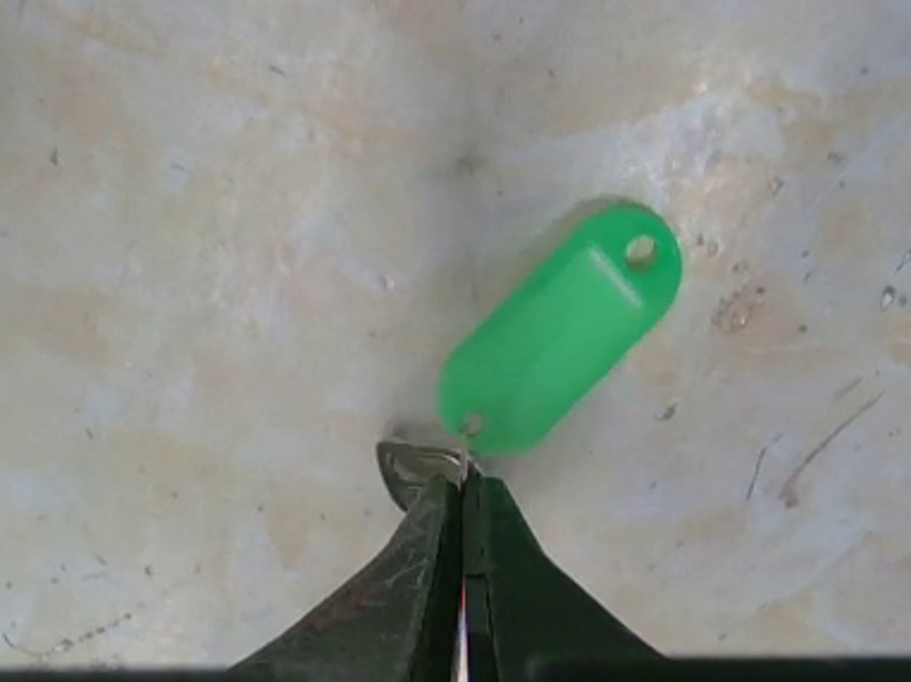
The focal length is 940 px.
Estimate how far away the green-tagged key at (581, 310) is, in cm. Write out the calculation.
Actual size ≈ 5.1 cm
Endpoints: (459, 433), (666, 226)
Size in the image = √((666 − 459)² + (433 − 226)²) = 293 px
Depth = focal length × actual size / size in the image = 940 × 5.1 / 293 = 16.4 cm
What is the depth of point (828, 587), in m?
0.186
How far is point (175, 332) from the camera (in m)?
0.162
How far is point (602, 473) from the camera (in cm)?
17.5
